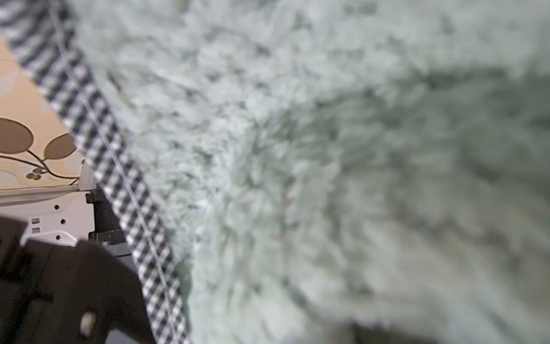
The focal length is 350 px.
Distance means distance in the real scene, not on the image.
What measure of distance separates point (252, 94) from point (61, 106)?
42 mm

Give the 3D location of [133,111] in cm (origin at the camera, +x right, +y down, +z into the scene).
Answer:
(-3.1, -1.3, 7.6)

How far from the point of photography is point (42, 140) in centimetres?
72.0

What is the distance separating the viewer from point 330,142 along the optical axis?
0.191 feet

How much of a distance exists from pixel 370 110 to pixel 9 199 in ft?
2.974

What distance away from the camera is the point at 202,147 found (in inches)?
3.05

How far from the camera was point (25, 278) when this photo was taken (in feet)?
0.396

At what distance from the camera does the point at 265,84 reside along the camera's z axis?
66 mm

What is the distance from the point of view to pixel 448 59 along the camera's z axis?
0.177ft

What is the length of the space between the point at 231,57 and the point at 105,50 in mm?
25

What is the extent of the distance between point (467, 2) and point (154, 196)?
78mm

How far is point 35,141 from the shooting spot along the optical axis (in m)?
0.713

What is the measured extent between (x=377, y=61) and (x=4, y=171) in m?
0.883

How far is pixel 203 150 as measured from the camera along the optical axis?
0.078 meters

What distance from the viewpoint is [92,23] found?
0.062 meters

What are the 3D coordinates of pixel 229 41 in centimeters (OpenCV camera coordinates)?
(-0.8, -2.2, 6.2)

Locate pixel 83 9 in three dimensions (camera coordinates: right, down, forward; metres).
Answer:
(-0.035, -0.027, 0.061)
